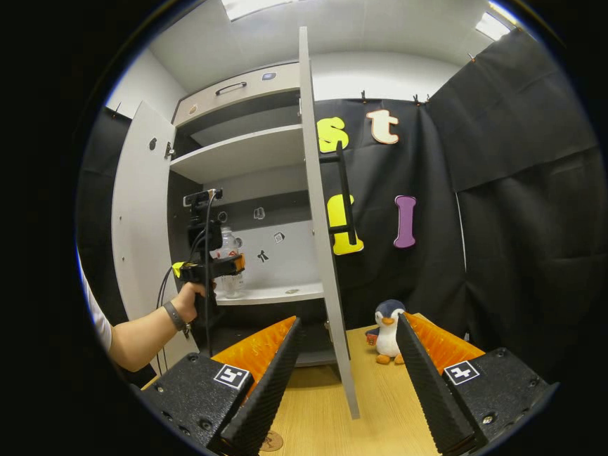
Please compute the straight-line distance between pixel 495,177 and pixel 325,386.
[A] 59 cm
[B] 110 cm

[B]

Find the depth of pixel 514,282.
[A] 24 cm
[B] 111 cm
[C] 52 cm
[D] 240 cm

[C]

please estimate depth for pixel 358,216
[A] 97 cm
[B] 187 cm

[A]

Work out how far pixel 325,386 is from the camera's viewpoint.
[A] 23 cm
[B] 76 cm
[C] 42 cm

[C]

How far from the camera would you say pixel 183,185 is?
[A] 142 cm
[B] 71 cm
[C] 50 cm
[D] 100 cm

[B]

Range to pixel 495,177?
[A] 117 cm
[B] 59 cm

[B]

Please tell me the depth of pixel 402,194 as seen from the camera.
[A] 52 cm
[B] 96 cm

[B]

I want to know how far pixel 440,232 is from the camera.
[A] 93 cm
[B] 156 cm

[A]

